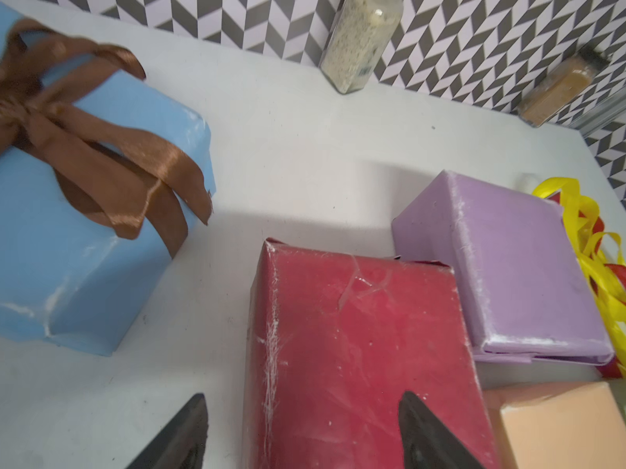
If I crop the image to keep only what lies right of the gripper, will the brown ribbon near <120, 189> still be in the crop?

no

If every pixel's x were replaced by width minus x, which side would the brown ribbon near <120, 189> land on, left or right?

right

